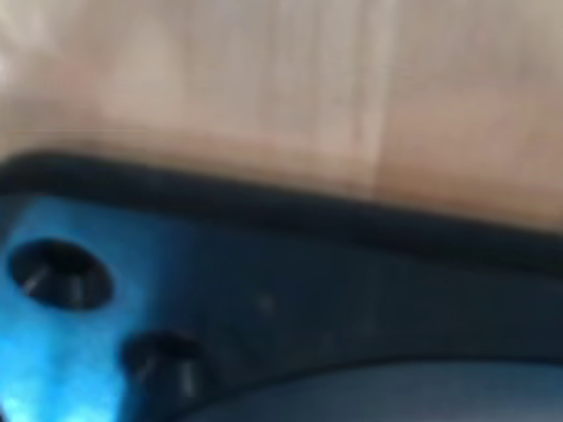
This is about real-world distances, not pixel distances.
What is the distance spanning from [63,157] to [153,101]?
1.3cm

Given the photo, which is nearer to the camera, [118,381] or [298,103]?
[298,103]

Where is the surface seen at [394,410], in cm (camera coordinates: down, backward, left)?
(2.0, -12.9, -1.2)

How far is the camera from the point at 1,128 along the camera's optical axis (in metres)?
0.131

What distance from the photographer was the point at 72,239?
133 millimetres

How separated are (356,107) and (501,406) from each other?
0.033 metres

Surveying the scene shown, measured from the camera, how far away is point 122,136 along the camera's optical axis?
0.421 feet

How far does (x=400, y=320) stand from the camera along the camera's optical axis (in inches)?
5.21

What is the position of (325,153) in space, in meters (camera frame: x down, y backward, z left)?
(-0.006, -0.125, -0.004)

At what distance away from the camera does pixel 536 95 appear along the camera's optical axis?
4.57 inches

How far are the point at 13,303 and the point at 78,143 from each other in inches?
0.91

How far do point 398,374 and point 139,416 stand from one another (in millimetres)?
36

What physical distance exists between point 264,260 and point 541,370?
0.099 ft

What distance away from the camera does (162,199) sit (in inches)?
5.09

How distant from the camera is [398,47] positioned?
0.115 meters

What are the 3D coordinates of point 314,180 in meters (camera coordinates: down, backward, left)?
(-0.003, -0.128, -0.003)

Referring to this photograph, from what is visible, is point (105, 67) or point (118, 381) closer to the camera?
point (105, 67)

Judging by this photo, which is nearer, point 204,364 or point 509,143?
point 509,143

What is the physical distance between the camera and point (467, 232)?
12.8cm

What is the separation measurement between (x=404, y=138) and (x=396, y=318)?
0.068 ft

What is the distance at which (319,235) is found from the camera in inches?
5.02
